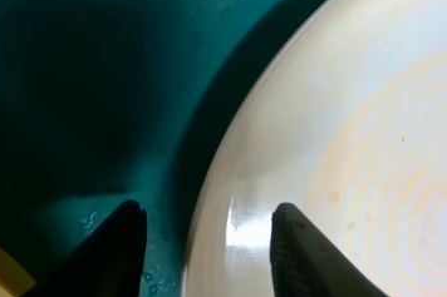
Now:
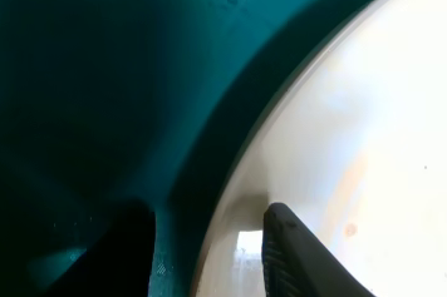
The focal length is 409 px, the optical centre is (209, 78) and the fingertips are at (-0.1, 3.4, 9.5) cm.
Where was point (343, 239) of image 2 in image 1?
[327, 207]
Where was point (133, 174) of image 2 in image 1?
[129, 160]
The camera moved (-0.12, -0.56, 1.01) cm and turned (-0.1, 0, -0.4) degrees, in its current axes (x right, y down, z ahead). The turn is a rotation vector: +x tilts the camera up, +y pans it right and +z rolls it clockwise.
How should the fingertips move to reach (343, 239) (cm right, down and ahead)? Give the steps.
Match in image 1: (327, 207)
Lens distortion: small
Corrected for the turn = (327, 207) rotated by (0.1, 0, 0.4) degrees = (326, 207)
Disparity in y = 207 - 239 = -32 px
Pixels from centre = 207 - 78 = 129 px
Depth = (focal length * move down - pixels from centre * move ahead) / disparity = (409 * (-0.56) - 129 * 1.01) / (-32) = (-229.04 - 130.29) / (-32) = -359.33 / (-32) = 11.2 cm
Right of the camera = (x - centre x) * depth / focal length = (343 - 209) * 11.2 / 409 = 3.7 cm
Down from the camera = (y - centre y) * depth / focal length = (239 - 78) * 11.2 / 409 = 4.4 cm
From the fingertips = (right, down, depth) - fingertips = (3.7, 4.4, 11.2) - (-0.1, 3.4, 9.5) = (3.8, 1.0, 1.7) cm
Between the fingers? maybe
